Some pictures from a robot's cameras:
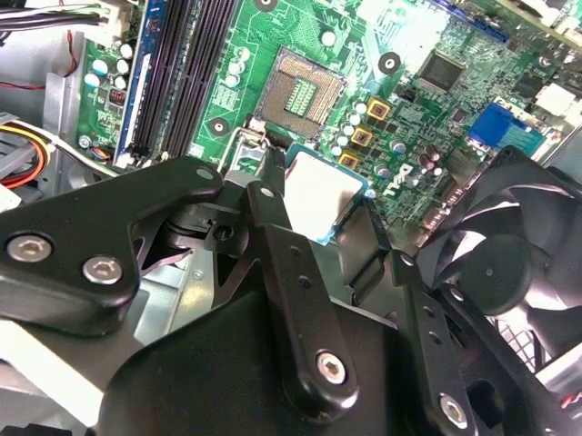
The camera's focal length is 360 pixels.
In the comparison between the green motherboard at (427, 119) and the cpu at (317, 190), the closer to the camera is the cpu.
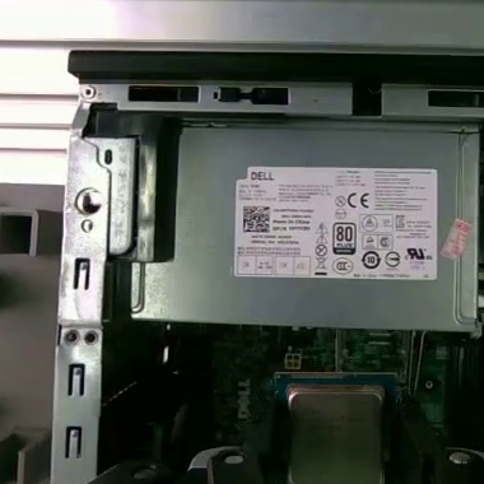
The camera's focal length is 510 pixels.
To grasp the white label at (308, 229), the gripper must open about 4.3 cm.
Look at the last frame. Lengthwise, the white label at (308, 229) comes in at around 7.7 cm.
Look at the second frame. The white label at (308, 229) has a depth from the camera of 19.5 cm.
